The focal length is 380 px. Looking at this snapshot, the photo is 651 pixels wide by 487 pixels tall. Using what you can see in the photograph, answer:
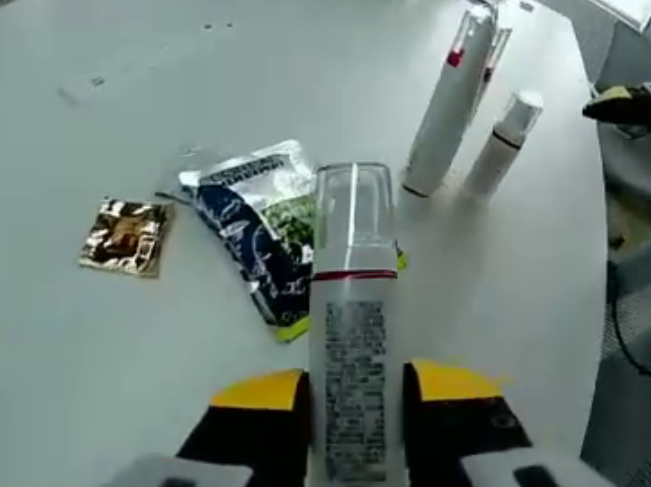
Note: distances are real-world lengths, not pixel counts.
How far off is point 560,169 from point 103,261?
0.51m

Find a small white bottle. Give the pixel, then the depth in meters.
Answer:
(502, 142), 0.276 meters

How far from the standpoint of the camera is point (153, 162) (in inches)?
12.15

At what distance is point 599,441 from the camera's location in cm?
21.3

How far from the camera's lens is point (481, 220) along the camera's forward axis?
1.099 ft

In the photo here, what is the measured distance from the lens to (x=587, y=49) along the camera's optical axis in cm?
169.9

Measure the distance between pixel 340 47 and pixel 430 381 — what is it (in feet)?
1.71

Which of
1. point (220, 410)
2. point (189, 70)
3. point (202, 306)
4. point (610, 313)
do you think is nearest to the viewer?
point (220, 410)

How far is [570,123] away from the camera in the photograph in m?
0.52

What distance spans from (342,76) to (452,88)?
0.25 meters

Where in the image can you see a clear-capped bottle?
[355,284]

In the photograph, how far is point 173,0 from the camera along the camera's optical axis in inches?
21.35

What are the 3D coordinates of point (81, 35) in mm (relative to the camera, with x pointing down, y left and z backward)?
(-310, 387, -435)

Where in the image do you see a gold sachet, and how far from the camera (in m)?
[126,236], 0.259 m

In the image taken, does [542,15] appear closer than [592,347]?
No

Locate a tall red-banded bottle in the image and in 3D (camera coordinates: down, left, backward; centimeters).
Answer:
(446, 115), at (-8.7, -8.5, -24.2)

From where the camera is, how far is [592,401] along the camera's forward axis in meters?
0.24

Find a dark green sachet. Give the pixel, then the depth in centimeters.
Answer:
(258,221), 28.5 centimeters

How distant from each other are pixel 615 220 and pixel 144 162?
2191 mm

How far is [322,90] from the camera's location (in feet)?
1.38

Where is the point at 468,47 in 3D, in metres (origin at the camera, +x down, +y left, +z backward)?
(-0.125, -0.094, -0.210)

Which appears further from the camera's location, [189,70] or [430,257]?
[189,70]
